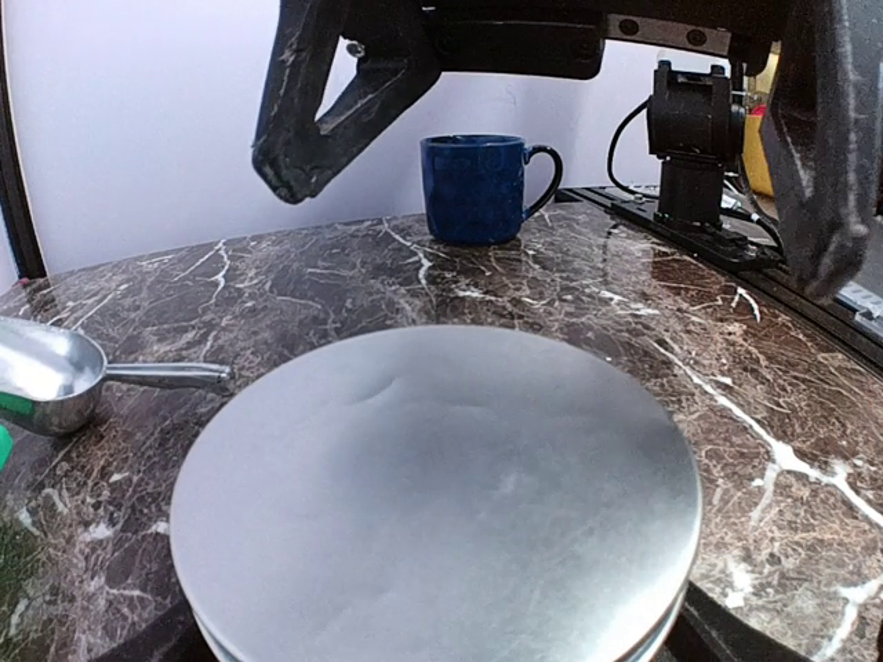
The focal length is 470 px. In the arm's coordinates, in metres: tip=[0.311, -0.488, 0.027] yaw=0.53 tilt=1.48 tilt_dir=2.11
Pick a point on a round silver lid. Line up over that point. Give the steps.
Round silver lid: pixel (421, 493)
Going straight down, the gripper lands at: (442, 583)
Offset right in the image ≈ -0.001 m
Offset up in the image ≈ -0.006 m (as if seen from straight overhead; perspective puts the point's pixel above the landing spot)
Image right, in the arm's axes = (cos(yaw), sin(yaw)) = (cos(0.53), sin(0.53)) = (0.863, 0.506)
Image up, in the arm's axes = (-sin(yaw), cos(yaw)) = (-0.506, 0.863)
Move = offset right × image right + offset up × image up = -0.001 × (0.863, 0.506) + (-0.006) × (-0.506, 0.863) = (0.002, -0.006) m
Target = tip + move = (0.311, -0.488) + (0.002, -0.006) = (0.313, -0.494) m
Distance to move = √(0.002² + (-0.006)²) = 0.006 m
Lined up to begin with (within 0.02 m)? 0.006 < 0.02, so yes
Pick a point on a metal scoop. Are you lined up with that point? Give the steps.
Metal scoop: pixel (53, 368)
Going straight down, the gripper lands at: (442, 583)
Offset right in the image ≈ -0.193 m
Offset up in the image ≈ 0.097 m
Image right, in the arm's axes = (cos(yaw), sin(yaw)) = (cos(0.53), sin(0.53)) = (0.863, 0.506)
Image up, in the arm's axes = (-sin(yaw), cos(yaw)) = (-0.506, 0.863)
Move = offset right × image right + offset up × image up = -0.193 × (0.863, 0.506) + 0.097 × (-0.506, 0.863) = (-0.216, -0.014) m
Target = tip + move = (0.311, -0.488) + (-0.216, -0.014) = (0.095, -0.502) m
Distance to move = √((-0.216)² + (-0.014)²) = 0.216 m
Lined up (within 0.02 m)? 0.216 ≥ 0.02, so no
